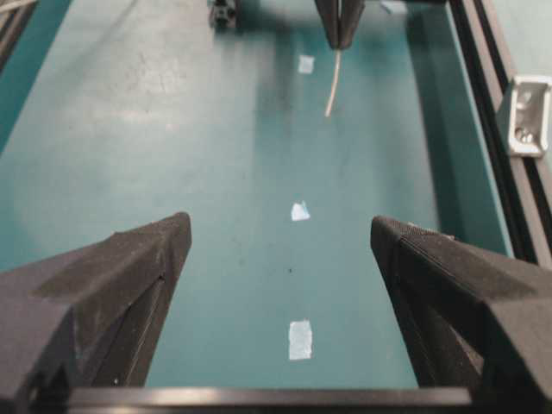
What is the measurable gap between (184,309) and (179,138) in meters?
0.111

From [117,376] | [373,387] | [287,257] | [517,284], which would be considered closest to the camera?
[517,284]

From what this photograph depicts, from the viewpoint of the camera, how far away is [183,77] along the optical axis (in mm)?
357

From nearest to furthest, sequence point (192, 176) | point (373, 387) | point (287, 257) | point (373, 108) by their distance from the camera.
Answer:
point (373, 387)
point (287, 257)
point (192, 176)
point (373, 108)

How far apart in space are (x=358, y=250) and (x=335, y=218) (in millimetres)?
22

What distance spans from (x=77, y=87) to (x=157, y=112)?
0.190ft

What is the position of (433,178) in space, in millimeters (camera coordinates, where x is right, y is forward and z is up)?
(93, 308, 14)

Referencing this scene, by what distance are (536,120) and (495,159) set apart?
0.027 meters

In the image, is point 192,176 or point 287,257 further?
point 192,176

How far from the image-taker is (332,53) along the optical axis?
376 mm

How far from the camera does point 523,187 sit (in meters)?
0.258

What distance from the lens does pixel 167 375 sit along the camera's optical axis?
23.5cm

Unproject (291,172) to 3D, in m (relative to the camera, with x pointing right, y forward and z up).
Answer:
(0.014, 0.308, 0.017)

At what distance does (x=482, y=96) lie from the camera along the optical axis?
312 mm

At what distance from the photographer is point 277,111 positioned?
13.33 inches

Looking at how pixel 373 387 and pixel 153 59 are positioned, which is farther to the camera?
pixel 153 59

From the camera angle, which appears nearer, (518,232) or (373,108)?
(518,232)

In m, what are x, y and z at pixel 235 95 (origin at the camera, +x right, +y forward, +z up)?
(-0.020, 0.347, 0.069)

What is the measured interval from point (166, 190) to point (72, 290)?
0.196m

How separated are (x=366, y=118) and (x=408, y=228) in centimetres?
20.5

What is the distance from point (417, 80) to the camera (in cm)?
36.0

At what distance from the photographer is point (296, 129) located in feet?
1.080

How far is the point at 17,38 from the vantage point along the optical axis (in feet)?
1.156
